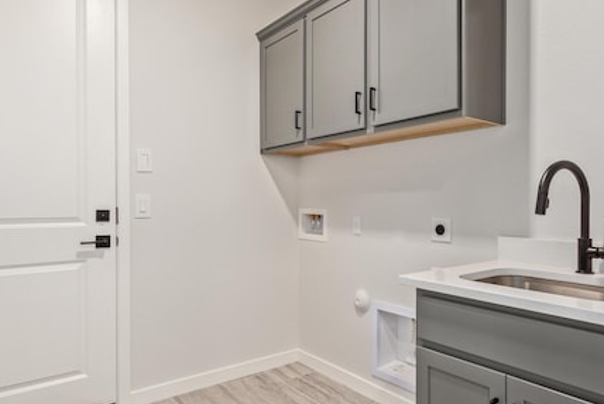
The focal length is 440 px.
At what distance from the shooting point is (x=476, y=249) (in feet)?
6.10

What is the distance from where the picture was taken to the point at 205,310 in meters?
2.70

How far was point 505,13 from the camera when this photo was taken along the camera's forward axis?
172 centimetres

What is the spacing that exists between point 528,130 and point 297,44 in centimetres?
140

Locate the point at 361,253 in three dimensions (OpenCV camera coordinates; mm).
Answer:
(350, 292, 2485)

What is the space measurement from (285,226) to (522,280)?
1.74 meters

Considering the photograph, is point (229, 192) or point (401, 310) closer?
point (401, 310)

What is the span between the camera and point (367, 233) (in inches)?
96.1

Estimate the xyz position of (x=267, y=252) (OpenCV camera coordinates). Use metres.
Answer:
(-0.21, 0.32, 2.92)

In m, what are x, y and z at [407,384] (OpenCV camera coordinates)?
(0.53, 0.91, 2.17)

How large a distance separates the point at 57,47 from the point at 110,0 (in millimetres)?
371

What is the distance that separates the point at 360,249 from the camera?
2495mm

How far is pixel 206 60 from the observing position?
2.69 meters

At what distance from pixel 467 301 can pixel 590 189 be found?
683 mm

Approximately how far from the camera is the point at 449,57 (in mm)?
1590

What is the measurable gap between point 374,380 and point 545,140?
1547 millimetres

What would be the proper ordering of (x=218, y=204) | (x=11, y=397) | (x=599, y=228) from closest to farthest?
(x=599, y=228)
(x=11, y=397)
(x=218, y=204)

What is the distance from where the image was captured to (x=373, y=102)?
1961 millimetres

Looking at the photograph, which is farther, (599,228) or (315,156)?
(315,156)

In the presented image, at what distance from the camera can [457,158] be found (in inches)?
75.9

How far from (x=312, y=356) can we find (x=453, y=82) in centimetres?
202

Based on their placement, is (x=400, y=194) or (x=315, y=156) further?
(x=315, y=156)

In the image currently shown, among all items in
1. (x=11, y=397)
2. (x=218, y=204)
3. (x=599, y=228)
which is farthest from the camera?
(x=218, y=204)
